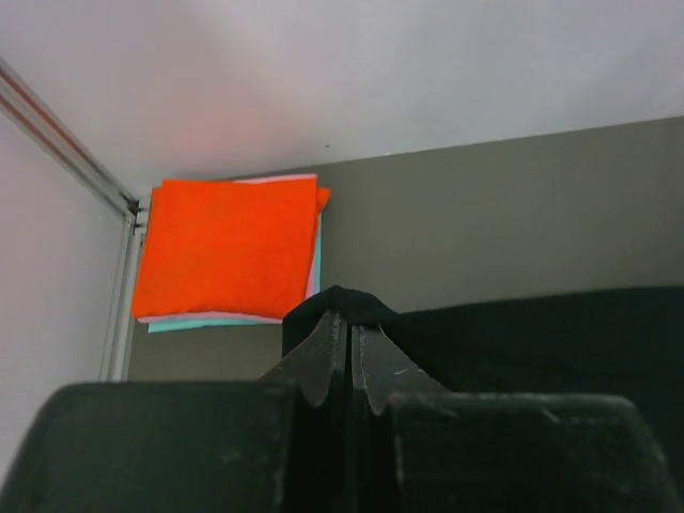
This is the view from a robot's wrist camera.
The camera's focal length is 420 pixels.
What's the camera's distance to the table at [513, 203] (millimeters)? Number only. 597
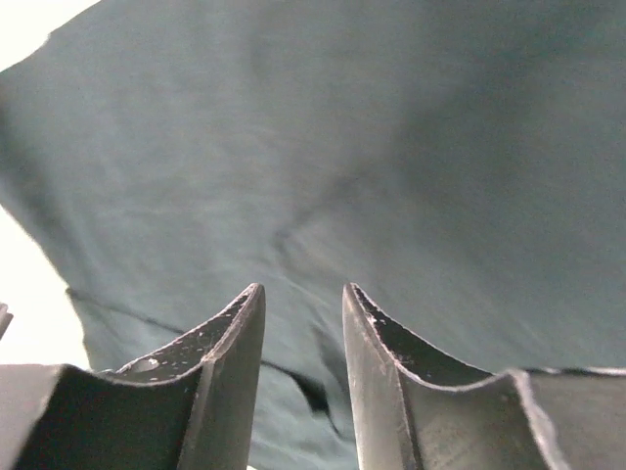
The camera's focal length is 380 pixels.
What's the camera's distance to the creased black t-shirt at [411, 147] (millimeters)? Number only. 148
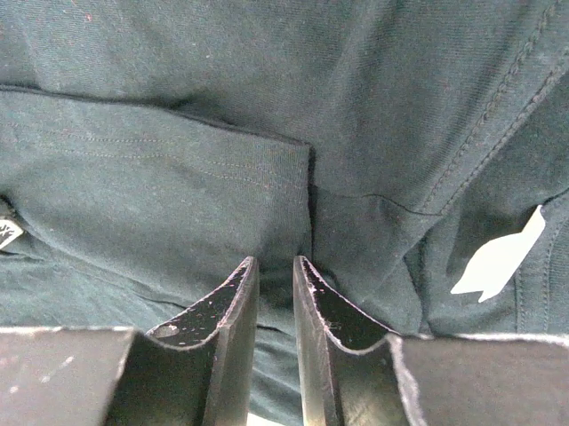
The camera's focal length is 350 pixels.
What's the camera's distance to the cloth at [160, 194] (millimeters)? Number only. 145
